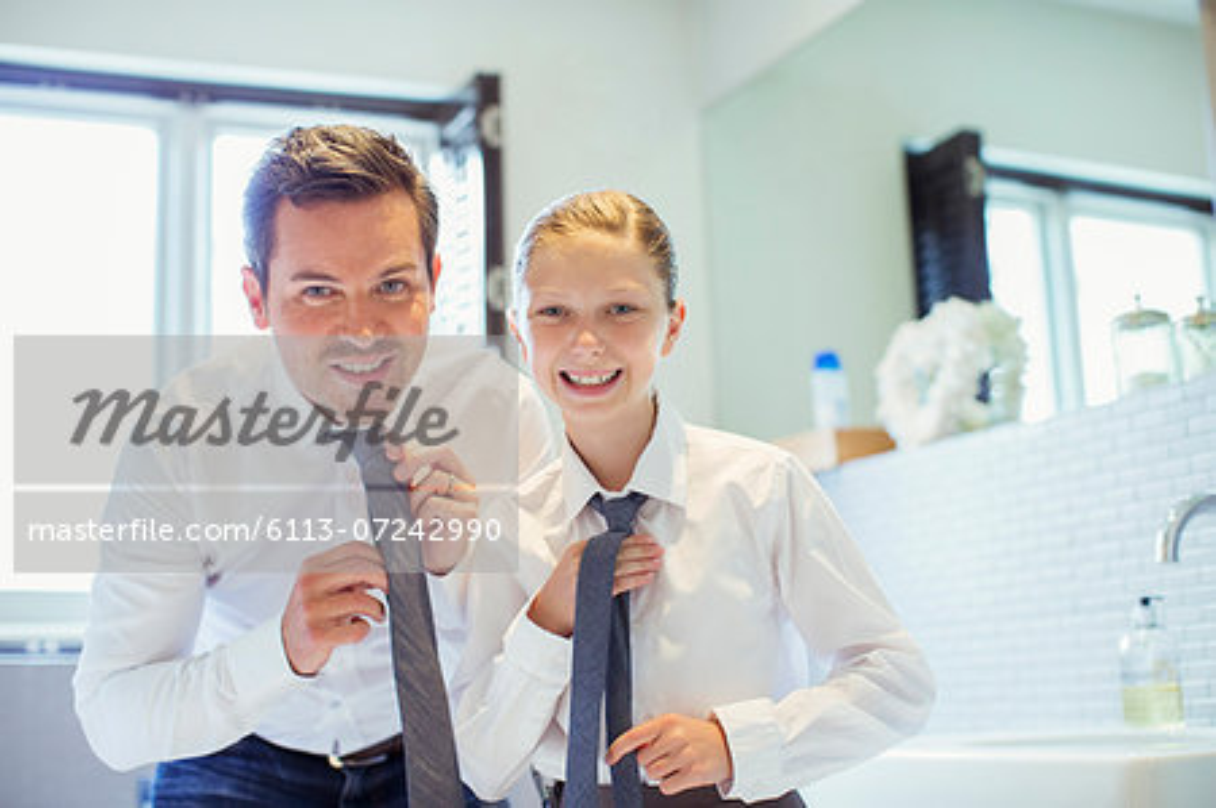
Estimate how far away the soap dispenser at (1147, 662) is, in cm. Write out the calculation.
Endpoints: (1145, 595), (1154, 729)
Real size ≈ 18.5 cm
Size in the image = √((1154 - 1145)² + (729 - 595)²) = 134 px
Focal length ≈ 1340 px
Distance = focal length · real size / size in the image = 1340 · 18.5 / 134 = 185.0 cm
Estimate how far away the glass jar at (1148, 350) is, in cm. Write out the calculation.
Endpoints: (1138, 293), (1149, 388)
Real size ≈ 14.3 cm
Size in the image = √((1149 - 1138)² + (388 - 293)²) = 96 px
Distance = focal length · real size / size in the image = 1340 · 14.3 / 96 = 199.6 cm
